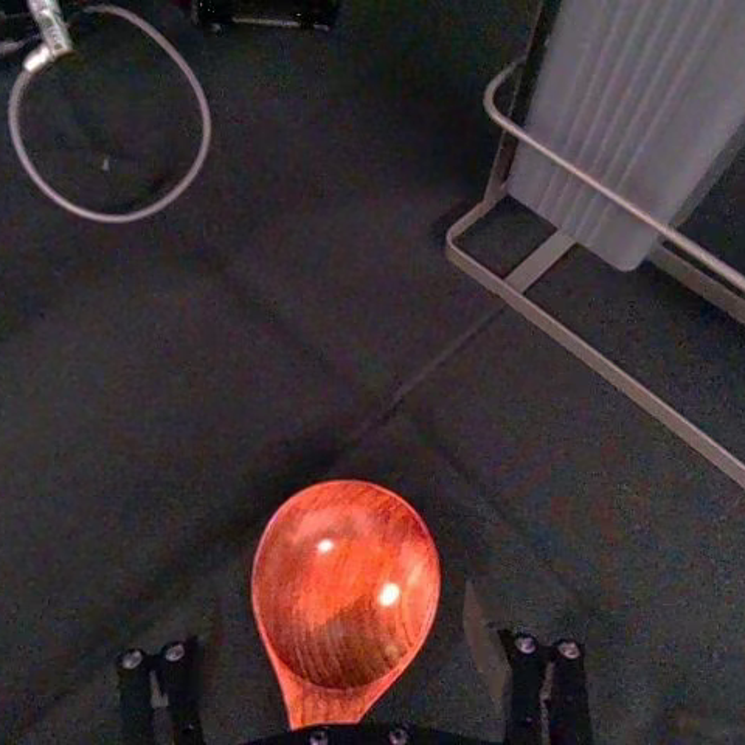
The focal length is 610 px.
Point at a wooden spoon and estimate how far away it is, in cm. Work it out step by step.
Pixel: (345, 578)
Edges: (254, 611), (438, 592)
Size in the image = sqrt((438 - 254)^2 + (611 - 592)^2) = 185 px
Physical size: about 5.9 cm
Depth = focal length * physical size / size in the image = 610 * 5.9 / 185 = 19.5 cm
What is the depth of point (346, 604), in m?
0.20
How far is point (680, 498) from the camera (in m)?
0.23
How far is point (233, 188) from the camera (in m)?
0.30
